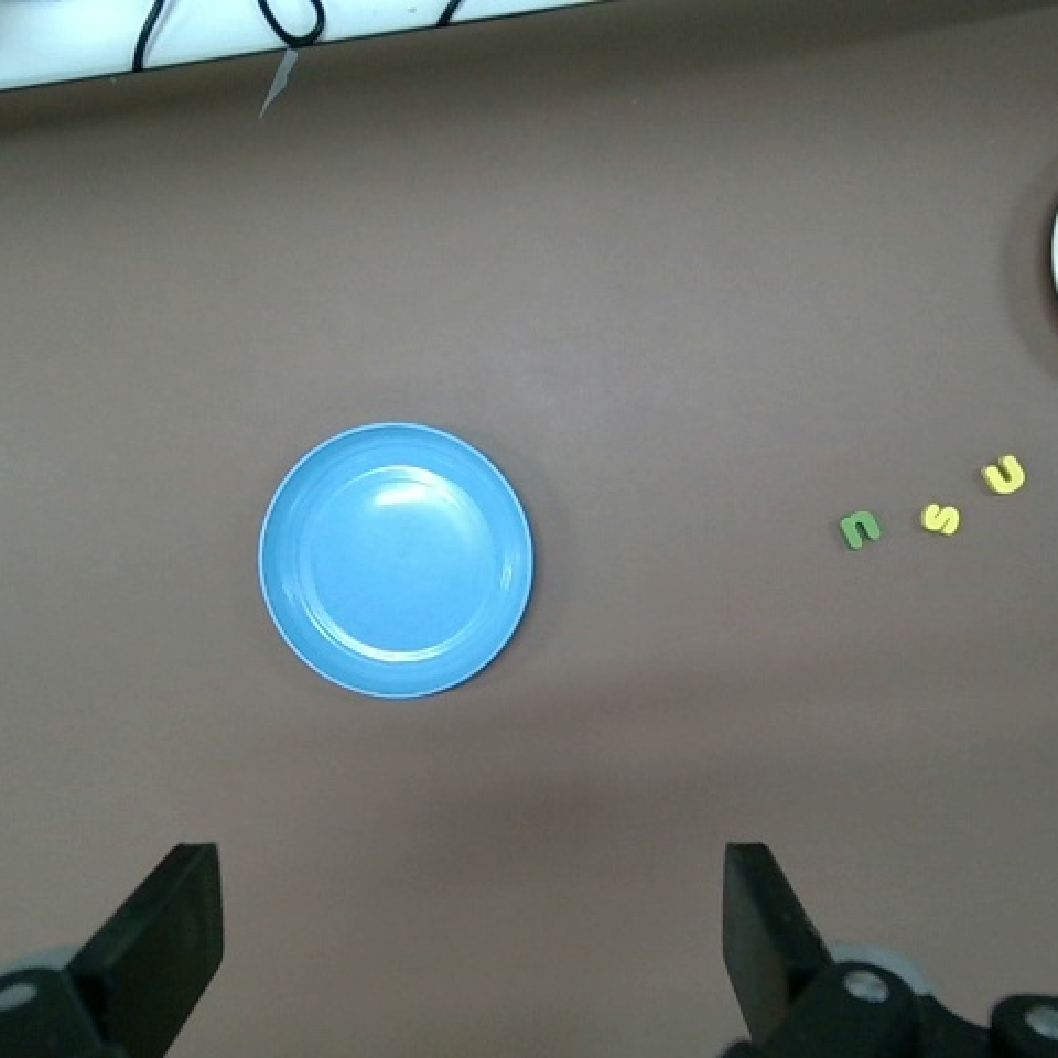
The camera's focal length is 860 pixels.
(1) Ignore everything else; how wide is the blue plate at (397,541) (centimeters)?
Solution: approximately 19.7 centimeters
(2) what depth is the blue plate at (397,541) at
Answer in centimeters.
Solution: approximately 62.9 centimeters
